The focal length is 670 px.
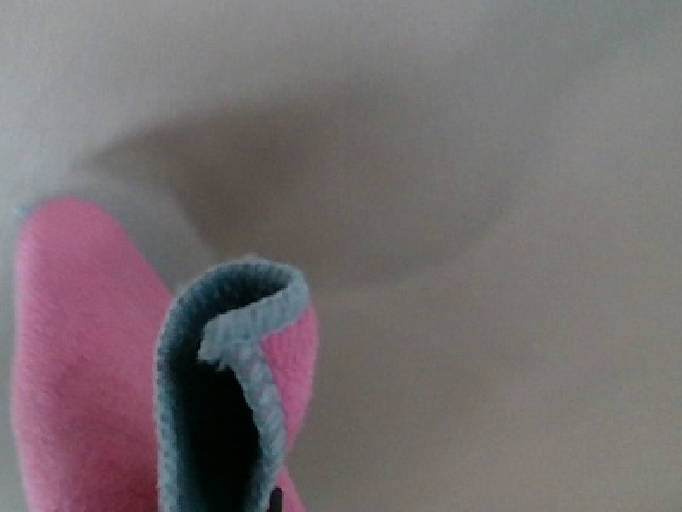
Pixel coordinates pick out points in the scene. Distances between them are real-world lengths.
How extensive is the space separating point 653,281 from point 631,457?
0.365 feet

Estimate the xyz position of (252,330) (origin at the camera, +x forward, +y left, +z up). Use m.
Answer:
(0.162, 0.022, -0.018)

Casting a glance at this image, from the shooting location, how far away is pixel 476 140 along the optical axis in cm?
29.1

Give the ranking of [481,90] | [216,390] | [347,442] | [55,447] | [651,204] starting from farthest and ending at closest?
[347,442] → [651,204] → [481,90] → [55,447] → [216,390]

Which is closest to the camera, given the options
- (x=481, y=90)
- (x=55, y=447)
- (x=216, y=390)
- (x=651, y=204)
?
(x=216, y=390)

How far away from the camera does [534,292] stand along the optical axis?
0.326 meters

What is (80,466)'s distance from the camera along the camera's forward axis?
0.250 meters

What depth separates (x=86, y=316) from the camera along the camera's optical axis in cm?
31.6

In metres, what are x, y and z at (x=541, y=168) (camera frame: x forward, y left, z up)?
(0.298, -0.087, 0.038)

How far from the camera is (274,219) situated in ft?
0.992

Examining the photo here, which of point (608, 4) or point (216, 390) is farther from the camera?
point (608, 4)

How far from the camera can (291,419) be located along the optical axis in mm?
175

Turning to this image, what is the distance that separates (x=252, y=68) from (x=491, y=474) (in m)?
0.255

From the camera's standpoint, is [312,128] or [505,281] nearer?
[312,128]

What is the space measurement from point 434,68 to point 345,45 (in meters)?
0.038

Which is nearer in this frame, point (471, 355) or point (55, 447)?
point (55, 447)

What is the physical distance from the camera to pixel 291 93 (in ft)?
0.916

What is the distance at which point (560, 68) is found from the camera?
0.917 ft

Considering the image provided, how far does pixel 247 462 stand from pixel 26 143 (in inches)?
7.65

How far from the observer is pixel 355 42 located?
27.1cm

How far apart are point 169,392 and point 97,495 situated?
118mm

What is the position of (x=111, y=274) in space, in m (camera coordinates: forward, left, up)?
(0.341, 0.121, -0.010)

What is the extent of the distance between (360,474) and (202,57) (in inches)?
9.39
